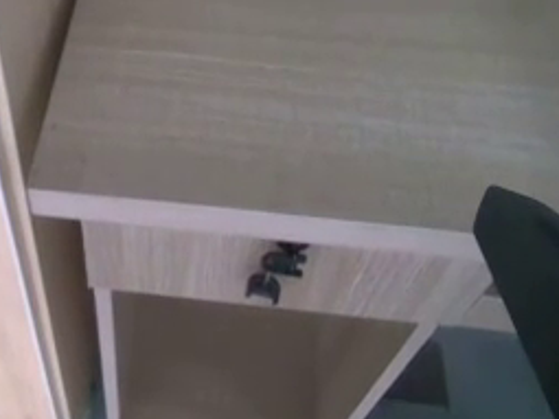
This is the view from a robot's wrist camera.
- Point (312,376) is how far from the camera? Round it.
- 1.01 m
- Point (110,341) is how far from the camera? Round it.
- 0.66 m
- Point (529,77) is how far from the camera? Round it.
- 0.55 m
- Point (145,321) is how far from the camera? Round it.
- 1.00 m
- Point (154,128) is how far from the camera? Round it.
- 0.46 m
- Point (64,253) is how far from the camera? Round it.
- 0.64 m
